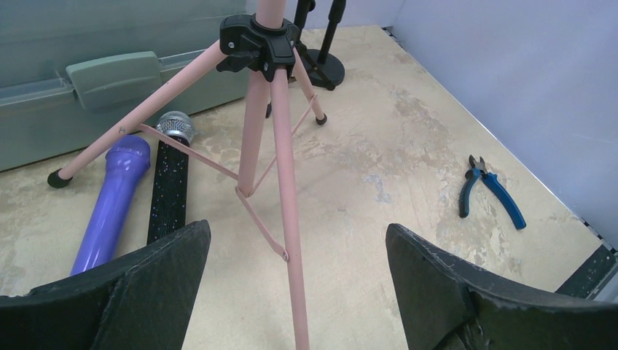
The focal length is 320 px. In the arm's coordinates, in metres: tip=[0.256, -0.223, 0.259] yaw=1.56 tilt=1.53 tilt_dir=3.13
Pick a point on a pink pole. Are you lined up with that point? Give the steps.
Pink pole: at (207, 61)
Spot straight below the gripper: (250, 342)
Offset right in the image ≈ -0.073 m
Offset up in the image ≈ 0.148 m
Image right, in the arm's axes = (cos(yaw), sin(yaw)) = (cos(1.56), sin(1.56)) = (0.011, 1.000)
Image up, in the arm's axes = (-sin(yaw), cos(yaw)) = (-1.000, 0.011)
Move = offset right × image right + offset up × image up = -0.073 × (0.011, 1.000) + 0.148 × (-1.000, 0.011) = (-0.149, -0.071) m
Goal = tip + move = (0.256, -0.223) + (-0.149, -0.071) = (0.107, -0.294) m
Length of the move = √((-0.149)² + (-0.071)²) = 0.165 m
Lined up (within 0.02 m)? 0.165 ≥ 0.02, so no
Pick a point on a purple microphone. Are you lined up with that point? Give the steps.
Purple microphone: at (127, 157)
Spot straight below the gripper: (250, 342)
Offset right in the image ≈ -0.174 m
Offset up in the image ≈ 0.180 m
Image right, in the arm's axes = (cos(yaw), sin(yaw)) = (cos(1.56), sin(1.56)) = (0.011, 1.000)
Image up, in the arm's axes = (-sin(yaw), cos(yaw)) = (-1.000, 0.011)
Move = offset right × image right + offset up × image up = -0.174 × (0.011, 1.000) + 0.180 × (-1.000, 0.011) = (-0.182, -0.172) m
Goal = tip + move = (0.256, -0.223) + (-0.182, -0.172) = (0.074, -0.395) m
Length of the move = √((-0.182)² + (-0.172)²) = 0.250 m
Lined up (within 0.02 m)? 0.250 ≥ 0.02, so no
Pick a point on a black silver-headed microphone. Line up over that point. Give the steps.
Black silver-headed microphone: at (174, 124)
Spot straight below the gripper: (250, 342)
Offset right in the image ≈ -0.138 m
Offset up in the image ≈ 0.244 m
Image right, in the arm's axes = (cos(yaw), sin(yaw)) = (cos(1.56), sin(1.56)) = (0.011, 1.000)
Image up, in the arm's axes = (-sin(yaw), cos(yaw)) = (-1.000, 0.011)
Move = offset right × image right + offset up × image up = -0.138 × (0.011, 1.000) + 0.244 × (-1.000, 0.011) = (-0.246, -0.135) m
Goal = tip + move = (0.256, -0.223) + (-0.246, -0.135) = (0.010, -0.358) m
Length of the move = √((-0.246)² + (-0.135)²) = 0.281 m
Lined up to begin with (within 0.02 m)? 0.281 ≥ 0.02, so no
